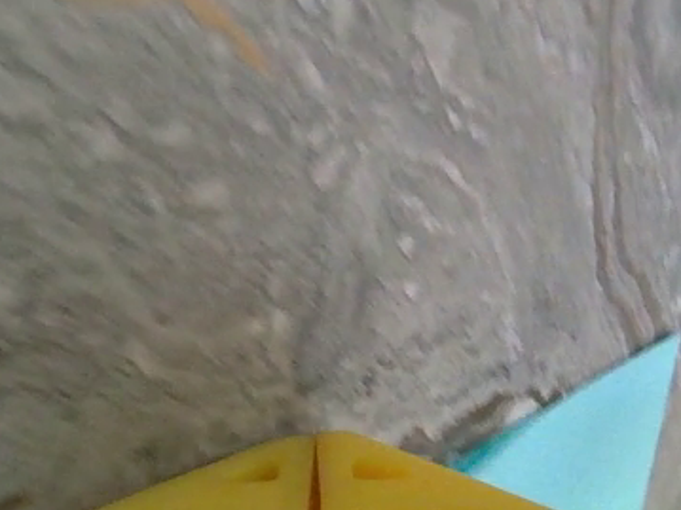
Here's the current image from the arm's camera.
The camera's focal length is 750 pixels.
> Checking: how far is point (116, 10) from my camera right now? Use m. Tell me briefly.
It's roughly 0.061 m from the lens.
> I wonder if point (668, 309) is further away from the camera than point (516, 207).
Yep
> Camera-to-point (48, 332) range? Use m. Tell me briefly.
Roughly 0.066 m from the viewpoint.
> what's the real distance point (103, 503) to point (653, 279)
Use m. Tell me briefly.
0.115 m
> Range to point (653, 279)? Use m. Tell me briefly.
Roughly 0.151 m.
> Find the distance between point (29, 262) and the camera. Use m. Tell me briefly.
0.063 m or so.
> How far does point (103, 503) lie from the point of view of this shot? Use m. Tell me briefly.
Roughly 0.077 m.
